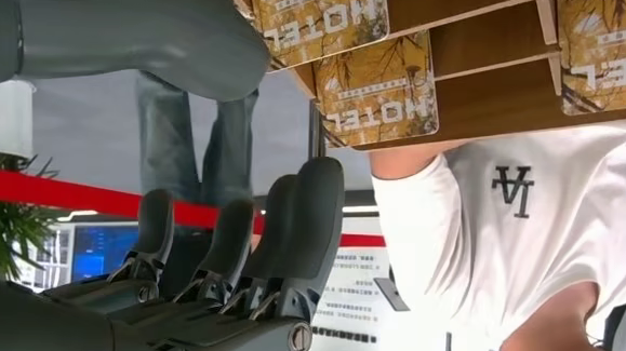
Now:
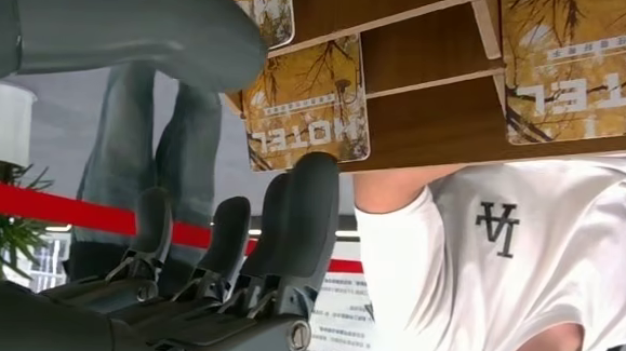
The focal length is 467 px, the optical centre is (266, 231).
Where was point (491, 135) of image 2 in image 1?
[544, 107]
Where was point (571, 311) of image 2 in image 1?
[587, 270]
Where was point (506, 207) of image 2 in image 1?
[521, 170]
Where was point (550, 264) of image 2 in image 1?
[566, 224]
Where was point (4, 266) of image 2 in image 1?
[16, 257]
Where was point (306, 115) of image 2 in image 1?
[379, 97]
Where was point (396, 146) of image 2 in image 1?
[459, 120]
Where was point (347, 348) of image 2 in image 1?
[355, 322]
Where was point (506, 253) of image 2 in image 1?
[523, 214]
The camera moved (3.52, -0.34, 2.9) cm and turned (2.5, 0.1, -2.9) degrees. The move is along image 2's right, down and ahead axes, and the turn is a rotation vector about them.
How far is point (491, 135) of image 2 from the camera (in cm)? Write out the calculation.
Match in image 1: (544, 107)
Lens distortion: small
With the camera's turn undone = (544, 107) rotated by (-2.5, -0.1, 2.9) degrees = (546, 143)
Parallax in x = 546 - 491 = 55 px
Pixels from centre = 546 - 266 = 280 px
Depth = (focal length * move right - pixels from centre * move ahead) / parallax = (467 * 3.52 - 280 * 2.9) / 55 = (1643.84 - 812) / 55 = 831.84 / 55 = 15.1 cm
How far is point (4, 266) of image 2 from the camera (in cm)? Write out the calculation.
Match in image 1: (16, 257)
Lens distortion: small
With the camera's turn undone = (16, 257) rotated by (-2.5, -0.1, 2.9) degrees = (13, 265)
Parallax in x = 13 - 4 = 9 px, too small to triangulate
Depth ≈ 245.3 cm
